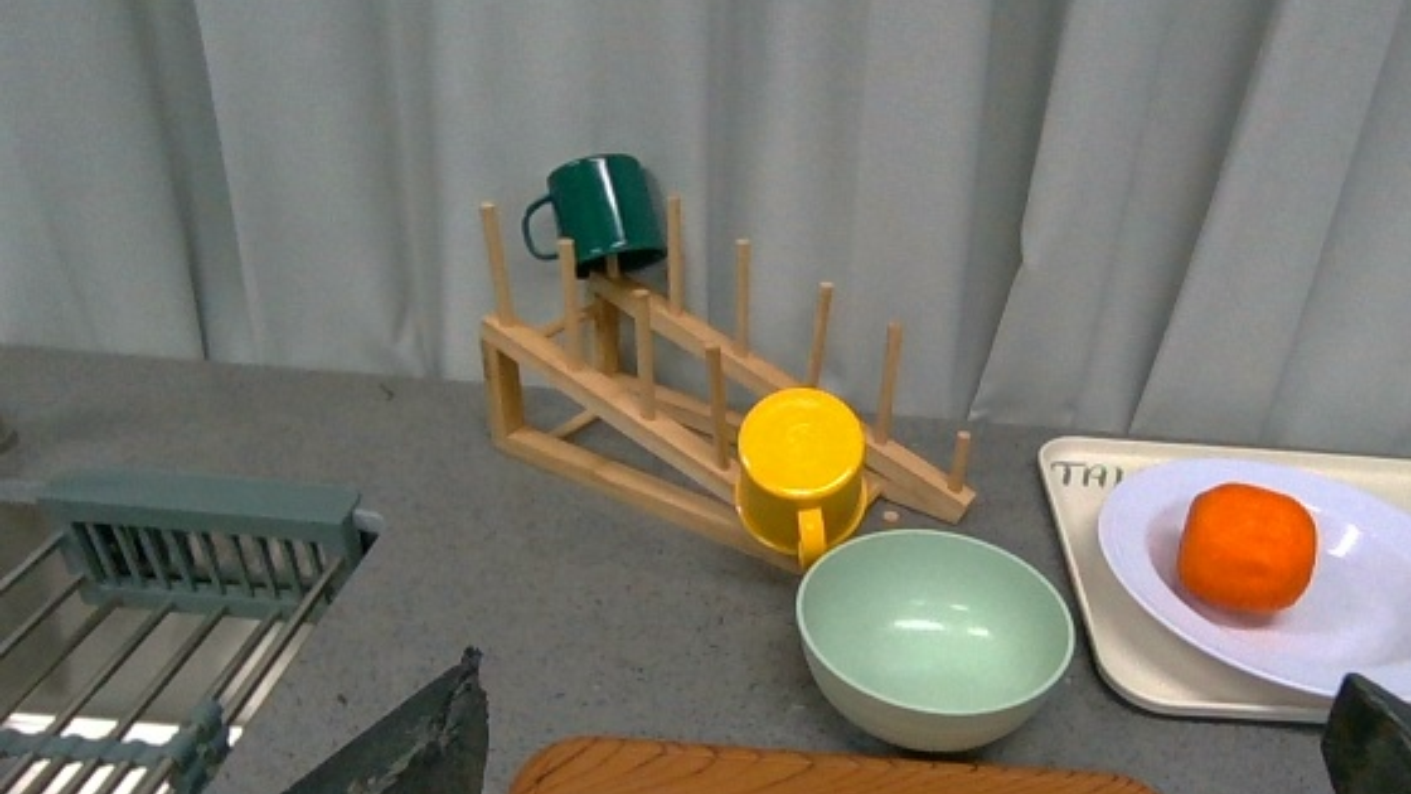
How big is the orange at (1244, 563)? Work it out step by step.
True size ≈ 7.2 cm
Endpoints: (1234, 607), (1264, 487)
Size in the image = √((1264 − 1234)² + (607 − 487)²) = 124 px
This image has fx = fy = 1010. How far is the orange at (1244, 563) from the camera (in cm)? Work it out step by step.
Depth = focal length × true size ÷ size in the image = 1010 × 7.2 ÷ 124 = 58.6 cm
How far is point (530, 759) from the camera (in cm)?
46.1
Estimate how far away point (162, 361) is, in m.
0.787
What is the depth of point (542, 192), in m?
0.708
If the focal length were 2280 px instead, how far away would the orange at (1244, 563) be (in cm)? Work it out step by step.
Depth = focal length × true size ÷ size in the image = 2280 × 7.2 ÷ 124 = 132.4 cm
